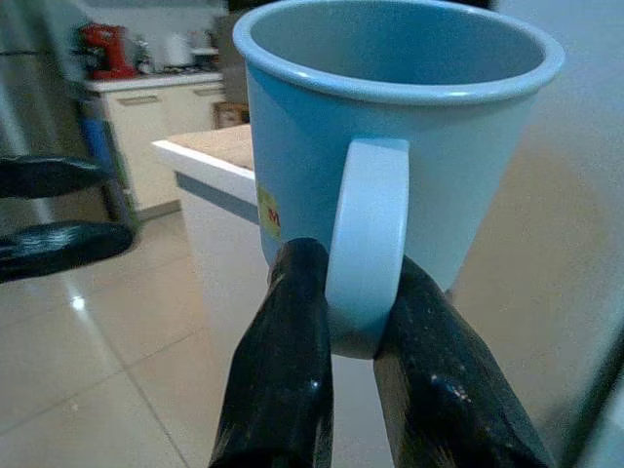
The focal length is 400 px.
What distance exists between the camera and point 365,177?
76mm

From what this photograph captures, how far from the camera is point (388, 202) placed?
7.3cm

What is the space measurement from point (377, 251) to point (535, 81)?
0.06 metres

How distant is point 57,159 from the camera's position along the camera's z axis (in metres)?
0.19

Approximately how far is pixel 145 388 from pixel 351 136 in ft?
3.63

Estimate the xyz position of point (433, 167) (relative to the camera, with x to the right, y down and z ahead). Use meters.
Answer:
(0.029, -0.015, 0.094)

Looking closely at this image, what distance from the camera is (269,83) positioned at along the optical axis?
0.310 ft

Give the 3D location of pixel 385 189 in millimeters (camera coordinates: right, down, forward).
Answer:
(14, -8, 75)

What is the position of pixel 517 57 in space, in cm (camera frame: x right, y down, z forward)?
(6.3, -5.4, 12.1)

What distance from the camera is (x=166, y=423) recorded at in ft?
3.04

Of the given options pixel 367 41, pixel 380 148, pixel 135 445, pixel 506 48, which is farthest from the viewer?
pixel 135 445

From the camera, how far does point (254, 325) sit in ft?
0.21

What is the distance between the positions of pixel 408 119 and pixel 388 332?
4.4cm

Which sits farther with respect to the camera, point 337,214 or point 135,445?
point 135,445

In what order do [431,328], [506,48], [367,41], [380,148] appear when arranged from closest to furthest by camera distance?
[431,328] → [380,148] → [506,48] → [367,41]

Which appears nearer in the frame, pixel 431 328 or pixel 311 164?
pixel 431 328

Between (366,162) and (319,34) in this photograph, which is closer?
(366,162)

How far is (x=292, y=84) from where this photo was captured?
0.09 metres

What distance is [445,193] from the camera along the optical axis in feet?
0.34

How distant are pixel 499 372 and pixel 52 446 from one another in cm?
112.8

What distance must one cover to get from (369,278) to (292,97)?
0.153 ft

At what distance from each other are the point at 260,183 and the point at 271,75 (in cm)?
4.3

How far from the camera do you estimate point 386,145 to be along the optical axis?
0.278ft
